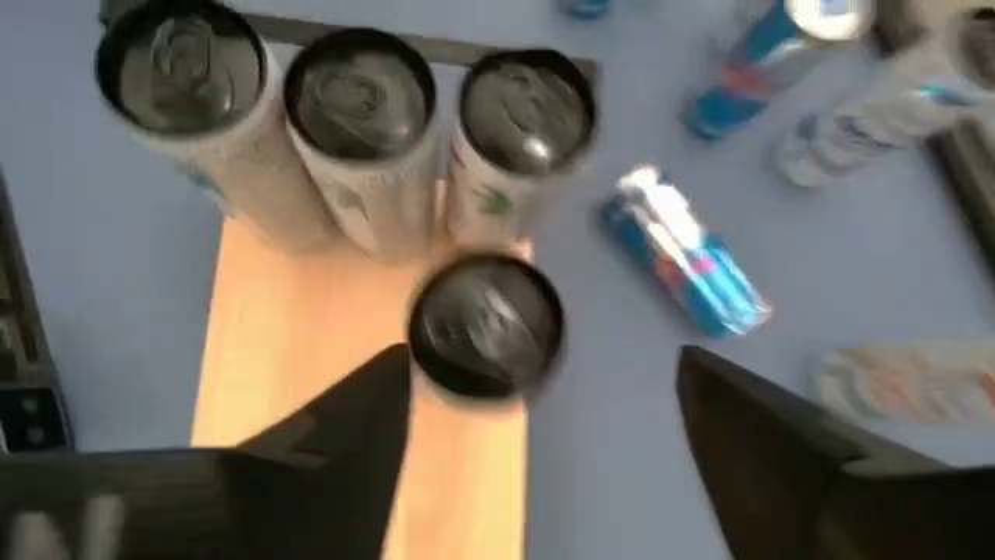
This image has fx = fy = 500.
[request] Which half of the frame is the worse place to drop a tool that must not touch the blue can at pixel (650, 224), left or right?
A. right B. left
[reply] A
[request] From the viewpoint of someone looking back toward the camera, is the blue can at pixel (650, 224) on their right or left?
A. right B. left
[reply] B
